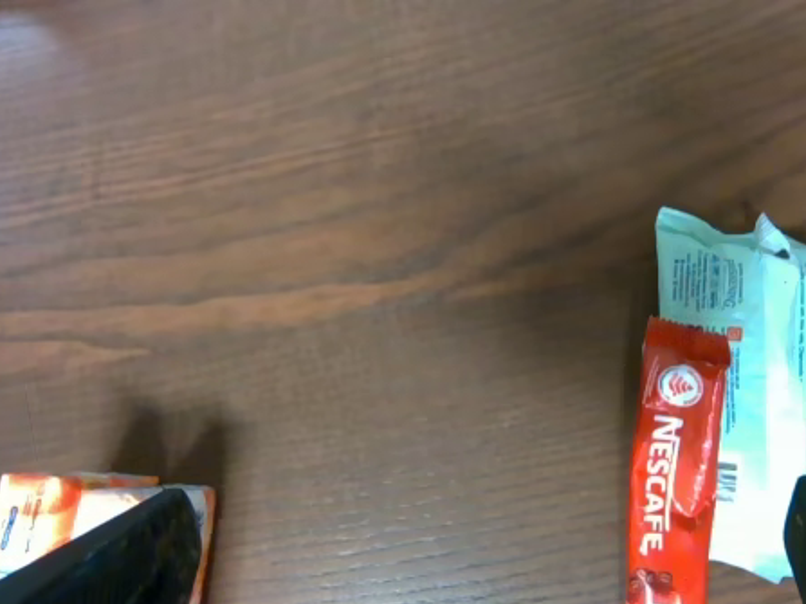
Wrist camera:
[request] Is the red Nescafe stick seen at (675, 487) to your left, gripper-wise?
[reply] no
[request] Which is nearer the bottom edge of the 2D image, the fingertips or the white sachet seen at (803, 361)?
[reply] the fingertips
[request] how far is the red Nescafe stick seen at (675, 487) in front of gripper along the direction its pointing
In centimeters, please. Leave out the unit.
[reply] 8.6
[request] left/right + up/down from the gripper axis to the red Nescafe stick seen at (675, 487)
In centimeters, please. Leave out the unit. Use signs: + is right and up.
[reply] (6.6, -6.3)
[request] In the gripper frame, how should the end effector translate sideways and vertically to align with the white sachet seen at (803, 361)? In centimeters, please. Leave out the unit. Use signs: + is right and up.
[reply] (11.4, -2.7)
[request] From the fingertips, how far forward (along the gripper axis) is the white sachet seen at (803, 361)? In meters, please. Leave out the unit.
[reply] 0.111
